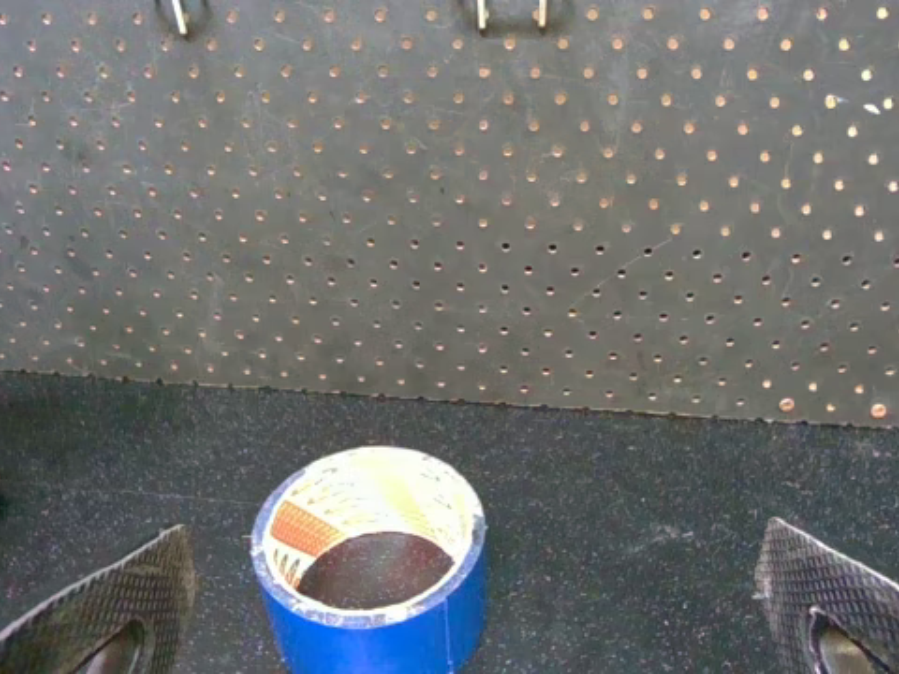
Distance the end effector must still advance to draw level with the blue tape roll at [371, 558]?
0.129 m from the fingertips.
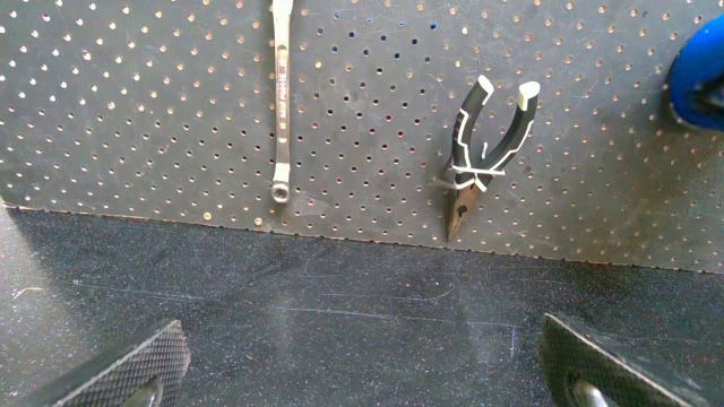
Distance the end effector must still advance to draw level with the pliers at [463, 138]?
0.229 m from the fingertips.
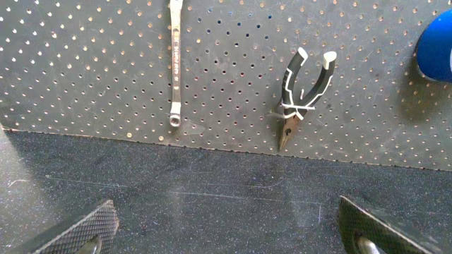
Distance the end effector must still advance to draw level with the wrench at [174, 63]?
0.239 m from the fingertips.
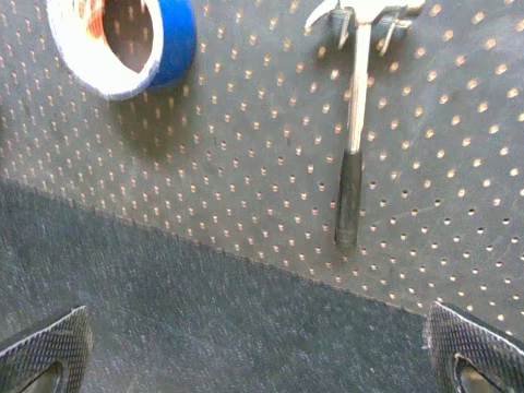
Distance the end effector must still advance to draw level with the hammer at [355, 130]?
0.180 m from the fingertips.
